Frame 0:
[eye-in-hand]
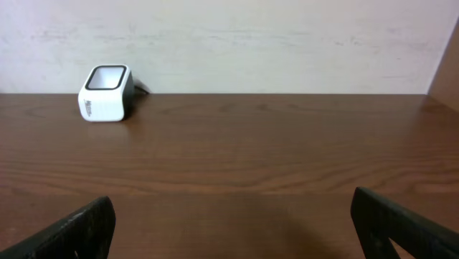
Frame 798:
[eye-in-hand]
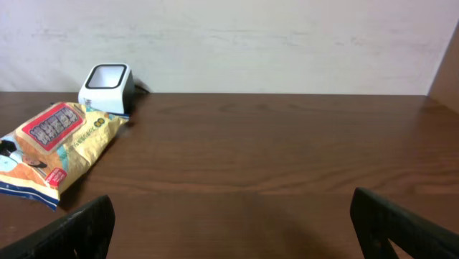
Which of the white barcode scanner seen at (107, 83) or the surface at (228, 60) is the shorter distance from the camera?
white barcode scanner seen at (107, 83)
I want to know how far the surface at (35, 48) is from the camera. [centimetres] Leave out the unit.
53.7
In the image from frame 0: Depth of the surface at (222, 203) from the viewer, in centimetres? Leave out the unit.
29.8
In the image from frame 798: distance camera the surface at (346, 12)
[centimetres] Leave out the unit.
50.1
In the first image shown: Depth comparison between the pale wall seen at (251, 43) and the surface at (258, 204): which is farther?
pale wall seen at (251, 43)
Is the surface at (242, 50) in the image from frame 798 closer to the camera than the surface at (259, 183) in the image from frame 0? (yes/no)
No.
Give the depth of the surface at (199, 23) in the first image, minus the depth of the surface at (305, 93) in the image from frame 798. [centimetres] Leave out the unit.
-8.6
